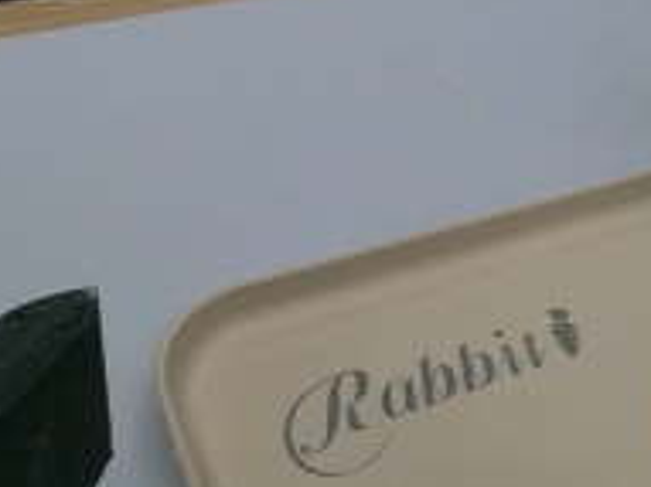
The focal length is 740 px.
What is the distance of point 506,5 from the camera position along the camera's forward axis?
41.9 centimetres

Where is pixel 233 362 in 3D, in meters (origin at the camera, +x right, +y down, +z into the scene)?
(-0.027, 0.036, 0.217)

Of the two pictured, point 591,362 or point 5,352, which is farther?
point 591,362

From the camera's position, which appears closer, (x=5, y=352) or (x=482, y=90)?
(x=5, y=352)

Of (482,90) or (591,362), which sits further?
(482,90)

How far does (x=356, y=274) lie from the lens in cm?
24.2

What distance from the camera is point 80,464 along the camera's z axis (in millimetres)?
88

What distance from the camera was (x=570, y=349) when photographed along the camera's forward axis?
226mm

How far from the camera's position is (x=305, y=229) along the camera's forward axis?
10.49 inches

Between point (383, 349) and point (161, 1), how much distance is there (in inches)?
12.23

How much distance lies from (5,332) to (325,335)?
14.8 centimetres

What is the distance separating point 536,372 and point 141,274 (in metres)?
0.13

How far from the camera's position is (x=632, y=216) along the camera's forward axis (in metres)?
0.28

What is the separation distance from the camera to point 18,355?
0.08 meters

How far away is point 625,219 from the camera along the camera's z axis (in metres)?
0.27

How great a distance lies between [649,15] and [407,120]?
18.5 centimetres

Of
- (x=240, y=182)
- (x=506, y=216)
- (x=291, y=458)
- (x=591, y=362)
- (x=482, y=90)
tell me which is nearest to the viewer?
(x=291, y=458)

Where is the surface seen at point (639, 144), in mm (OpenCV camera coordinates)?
(132, -41, 316)

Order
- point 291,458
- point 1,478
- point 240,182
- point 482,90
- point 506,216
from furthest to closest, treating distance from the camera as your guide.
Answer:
point 482,90 > point 240,182 > point 506,216 > point 291,458 > point 1,478

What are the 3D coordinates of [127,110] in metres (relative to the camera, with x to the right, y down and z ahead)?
(-0.087, -0.058, 0.325)

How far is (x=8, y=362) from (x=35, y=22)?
399mm

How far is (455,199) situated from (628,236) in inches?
2.50

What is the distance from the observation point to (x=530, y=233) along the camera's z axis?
0.26 m
